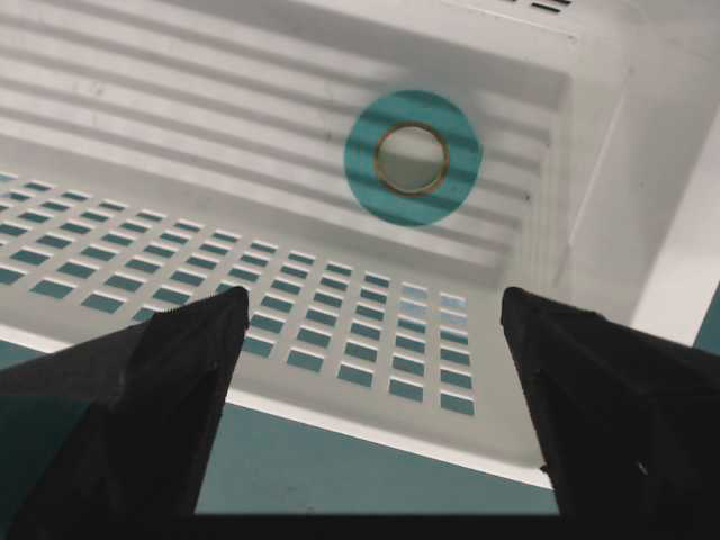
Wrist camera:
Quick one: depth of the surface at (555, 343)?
The distance from the camera to the surface at (555, 343) is 5.0 in.
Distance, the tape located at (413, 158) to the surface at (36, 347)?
The real-world distance between the tape located at (413, 158) and the surface at (36, 347) is approximately 6.2 in.
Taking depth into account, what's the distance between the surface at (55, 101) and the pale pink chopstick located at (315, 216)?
This image doesn't seem to have a pale pink chopstick in it.
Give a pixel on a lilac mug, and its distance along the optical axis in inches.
This photo doesn't show any lilac mug.
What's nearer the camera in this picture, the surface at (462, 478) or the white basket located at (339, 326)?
When the surface at (462, 478) and the white basket located at (339, 326) are compared by distance to the camera, the closer is the white basket located at (339, 326).
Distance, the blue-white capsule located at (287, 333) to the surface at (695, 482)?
This photo doesn't show any blue-white capsule.
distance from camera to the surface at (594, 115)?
The camera is separated from the surface at (594, 115) by 10.1 in.
